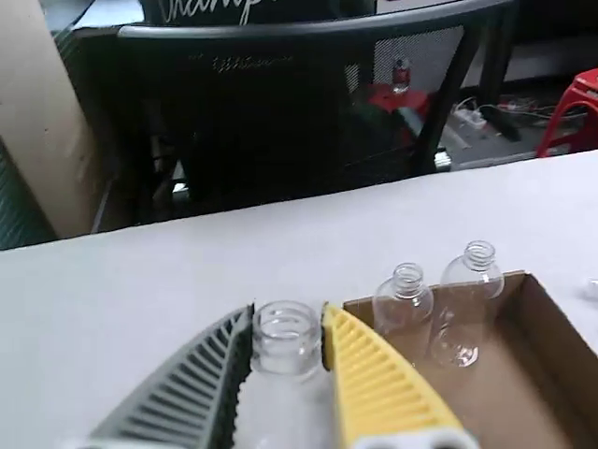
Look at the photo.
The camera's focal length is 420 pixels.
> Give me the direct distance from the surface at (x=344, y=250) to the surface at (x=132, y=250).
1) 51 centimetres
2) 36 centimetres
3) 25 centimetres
3
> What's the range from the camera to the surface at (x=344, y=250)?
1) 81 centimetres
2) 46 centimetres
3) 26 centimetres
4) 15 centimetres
2
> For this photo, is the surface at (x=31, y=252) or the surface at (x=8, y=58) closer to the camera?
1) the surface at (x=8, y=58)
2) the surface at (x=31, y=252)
2
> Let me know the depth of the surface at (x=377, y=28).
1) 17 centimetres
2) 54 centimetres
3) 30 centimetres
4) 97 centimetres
2
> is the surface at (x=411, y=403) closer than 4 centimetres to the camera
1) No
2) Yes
1
